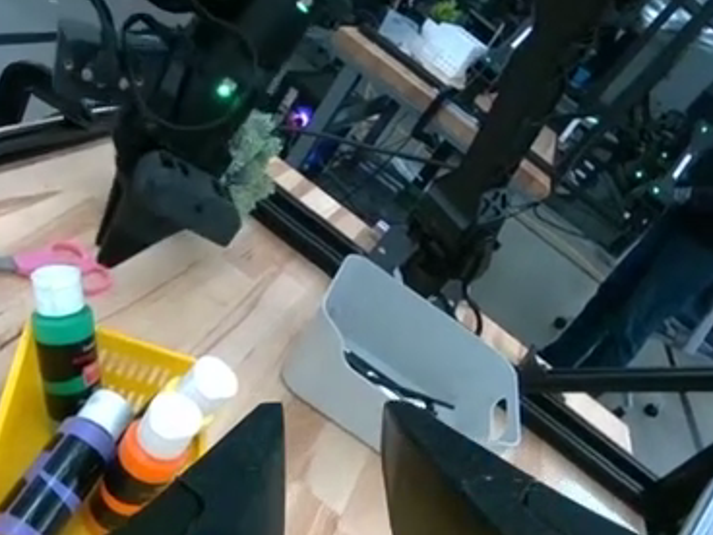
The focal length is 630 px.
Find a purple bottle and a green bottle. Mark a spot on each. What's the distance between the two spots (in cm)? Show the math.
Purple bottle: at (59, 481), depth ≈ 31.6 cm
Green bottle: at (62, 320), depth ≈ 34.5 cm
Difference across the image ≈ 8.2 cm
Depth difference = 34.5 - 31.6 = 2.9 cm
Distance = sqrt(difference across the image^2 + depth difference^2) = sqrt(8.2^2 + 2.9^2) = 8.7 cm
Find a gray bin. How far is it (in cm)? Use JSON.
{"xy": [372, 320], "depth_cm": 61.9}
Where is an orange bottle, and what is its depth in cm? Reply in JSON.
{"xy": [154, 446], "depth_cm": 30.6}
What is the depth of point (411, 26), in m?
2.20
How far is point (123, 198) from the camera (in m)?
0.37
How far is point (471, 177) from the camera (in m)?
0.60
